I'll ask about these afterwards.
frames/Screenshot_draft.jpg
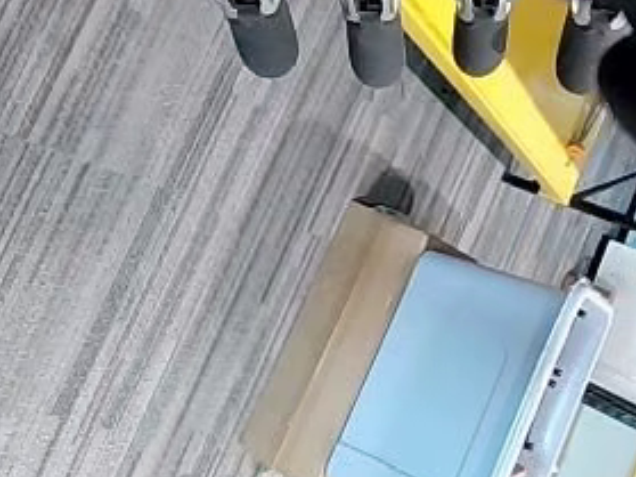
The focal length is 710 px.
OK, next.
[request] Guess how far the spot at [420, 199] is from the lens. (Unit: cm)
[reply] 128.8 cm
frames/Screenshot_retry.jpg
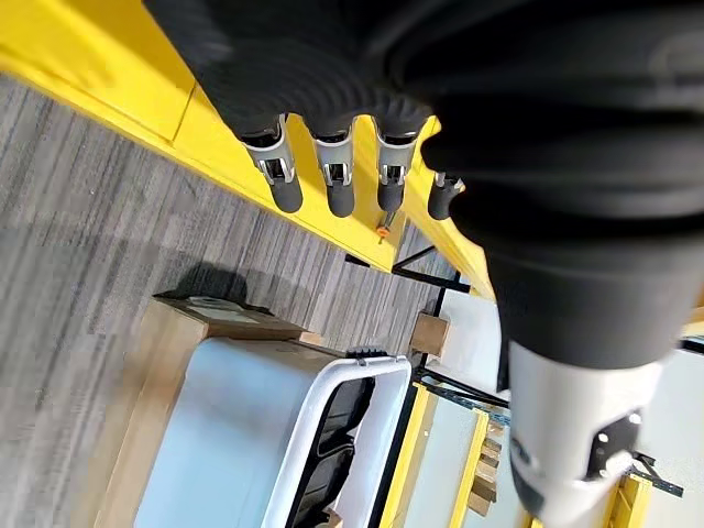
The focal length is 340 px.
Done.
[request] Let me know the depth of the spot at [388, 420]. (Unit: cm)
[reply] 66.7 cm
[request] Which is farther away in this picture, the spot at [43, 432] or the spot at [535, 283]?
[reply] The spot at [43, 432]
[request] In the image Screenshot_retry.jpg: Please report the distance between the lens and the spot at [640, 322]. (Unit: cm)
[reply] 5.5 cm
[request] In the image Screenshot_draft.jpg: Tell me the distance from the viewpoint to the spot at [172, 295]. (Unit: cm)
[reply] 89.9 cm
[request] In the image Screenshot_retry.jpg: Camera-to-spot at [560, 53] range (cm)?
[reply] 4.3 cm
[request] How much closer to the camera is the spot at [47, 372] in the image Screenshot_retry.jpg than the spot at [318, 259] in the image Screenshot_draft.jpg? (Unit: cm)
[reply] 60.2 cm
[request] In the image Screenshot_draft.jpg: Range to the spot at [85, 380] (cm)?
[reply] 84.8 cm
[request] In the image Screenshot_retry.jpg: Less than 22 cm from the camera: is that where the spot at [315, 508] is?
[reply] No
